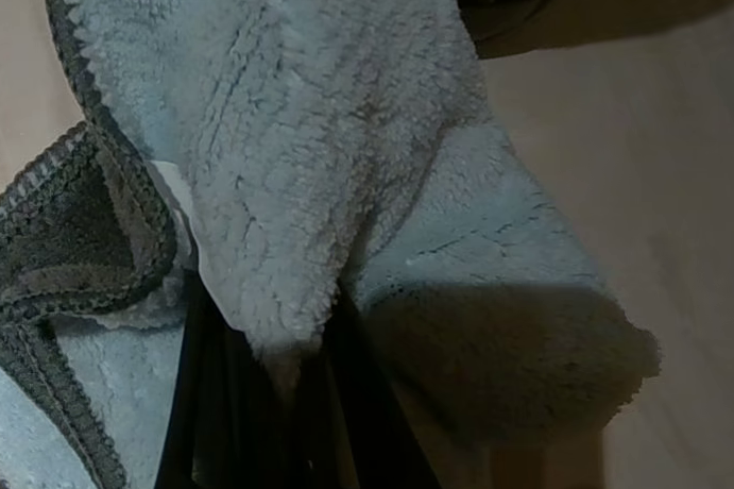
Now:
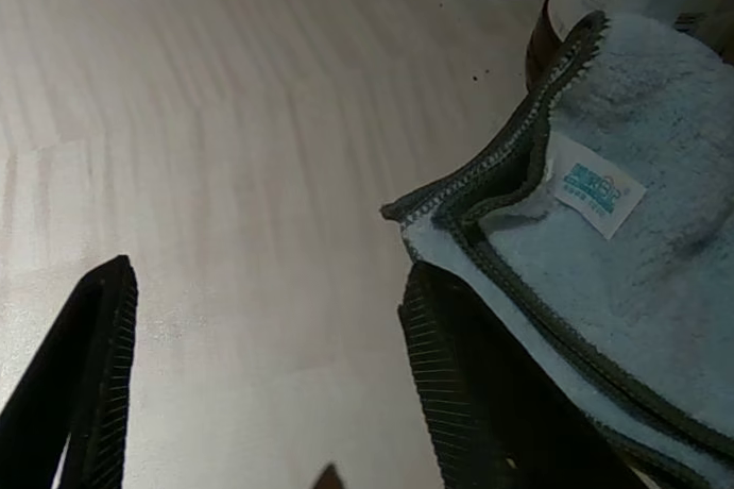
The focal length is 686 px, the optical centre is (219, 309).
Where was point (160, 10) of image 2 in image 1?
out of view
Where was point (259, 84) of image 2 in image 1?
out of view
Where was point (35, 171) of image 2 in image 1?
out of view
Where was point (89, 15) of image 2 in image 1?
out of view
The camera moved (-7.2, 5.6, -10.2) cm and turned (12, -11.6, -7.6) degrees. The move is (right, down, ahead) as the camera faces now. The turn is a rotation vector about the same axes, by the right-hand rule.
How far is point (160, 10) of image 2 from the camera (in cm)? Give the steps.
In image 1: out of view, so can't triangulate
Estimated depth ≈ 34.5 cm
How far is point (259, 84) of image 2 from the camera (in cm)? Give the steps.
In image 1: out of view, so can't triangulate
Estimated depth ≈ 32.0 cm
